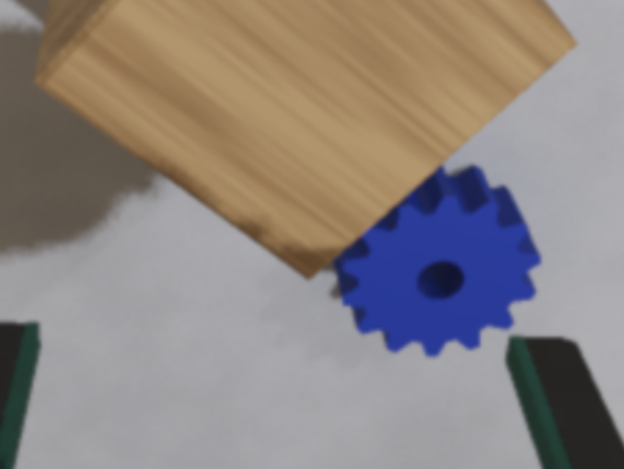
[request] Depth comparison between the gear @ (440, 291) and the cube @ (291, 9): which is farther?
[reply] The gear
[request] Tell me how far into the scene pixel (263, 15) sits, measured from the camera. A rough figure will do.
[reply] 15 cm
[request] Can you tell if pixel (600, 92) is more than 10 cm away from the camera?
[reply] Yep
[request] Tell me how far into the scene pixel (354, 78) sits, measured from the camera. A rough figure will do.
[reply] 16 cm
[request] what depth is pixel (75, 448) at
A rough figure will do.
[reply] 27 cm
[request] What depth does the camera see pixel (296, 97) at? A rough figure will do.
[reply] 16 cm
